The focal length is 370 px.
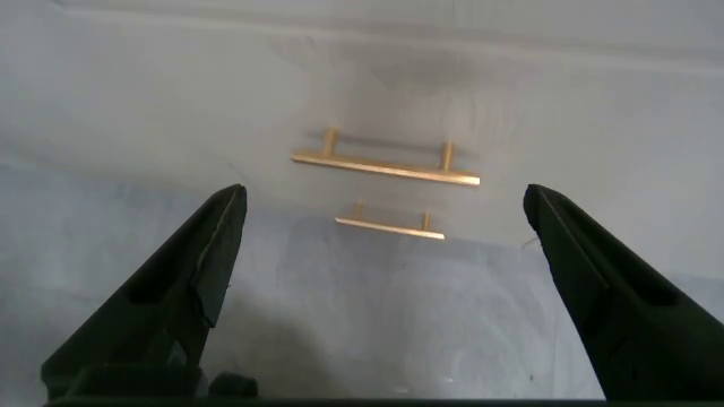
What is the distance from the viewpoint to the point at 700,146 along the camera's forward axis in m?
0.246

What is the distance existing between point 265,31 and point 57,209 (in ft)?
2.923

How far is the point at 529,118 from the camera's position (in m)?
0.248

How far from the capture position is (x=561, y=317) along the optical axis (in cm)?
66.0

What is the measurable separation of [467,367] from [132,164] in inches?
24.90

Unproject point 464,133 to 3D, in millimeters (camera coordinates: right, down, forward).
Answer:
(78, -53, 280)

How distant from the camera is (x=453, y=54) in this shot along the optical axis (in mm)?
205

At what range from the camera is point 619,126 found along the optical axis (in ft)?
0.788

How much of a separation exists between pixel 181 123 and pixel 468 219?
0.344m

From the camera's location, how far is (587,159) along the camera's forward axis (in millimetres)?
285

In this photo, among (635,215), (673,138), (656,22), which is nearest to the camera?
(656,22)

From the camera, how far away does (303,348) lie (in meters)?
0.699

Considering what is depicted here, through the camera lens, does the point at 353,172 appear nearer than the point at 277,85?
No

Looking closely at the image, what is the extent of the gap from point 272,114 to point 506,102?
0.178 metres

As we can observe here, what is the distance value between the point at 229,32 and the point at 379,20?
0.092 m

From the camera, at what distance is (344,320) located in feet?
2.298

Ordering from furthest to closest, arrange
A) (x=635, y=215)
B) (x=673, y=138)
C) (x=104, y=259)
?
(x=104, y=259), (x=635, y=215), (x=673, y=138)

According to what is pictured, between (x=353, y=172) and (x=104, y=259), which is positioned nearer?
(x=353, y=172)

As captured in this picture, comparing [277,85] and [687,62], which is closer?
[687,62]

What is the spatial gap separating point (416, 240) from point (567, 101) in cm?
51.0

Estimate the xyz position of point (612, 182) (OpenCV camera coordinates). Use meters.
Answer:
(0.212, -0.018, 0.311)

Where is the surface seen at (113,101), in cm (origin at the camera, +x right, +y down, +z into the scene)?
(-22.4, -9.3, 33.2)

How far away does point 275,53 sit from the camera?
0.229 meters
